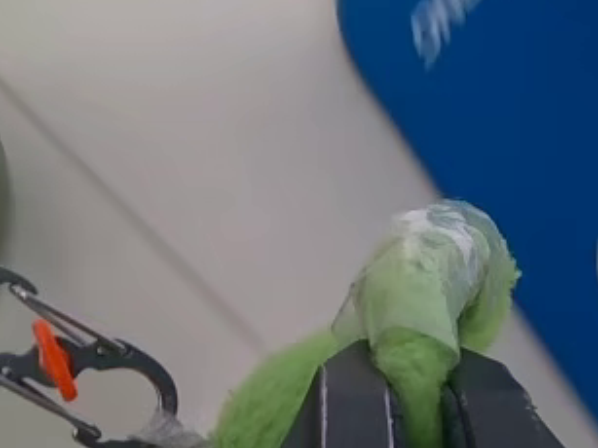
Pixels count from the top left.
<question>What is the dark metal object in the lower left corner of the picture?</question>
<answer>It looks like a black carabiner-style clip with a small orange-red piece on it.</answer>
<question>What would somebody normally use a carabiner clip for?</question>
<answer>It is normally used to quickly attach or hang things, such as keys or bags.</answer>
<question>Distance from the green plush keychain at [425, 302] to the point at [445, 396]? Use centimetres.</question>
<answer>approximately 1.4 cm</answer>
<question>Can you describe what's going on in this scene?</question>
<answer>Dark gripper fingers at the bottom are around a fuzzy light green item partly covered in clear plastic. A black clip with an orange-red piece lies to the left on a pale surface. A large blue shape with a whitish mark fills the upper right.</answer>
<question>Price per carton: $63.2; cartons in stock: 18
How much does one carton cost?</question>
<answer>$63.2</answer>
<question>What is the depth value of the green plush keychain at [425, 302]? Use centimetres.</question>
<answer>approximately 8.7 cm</answer>
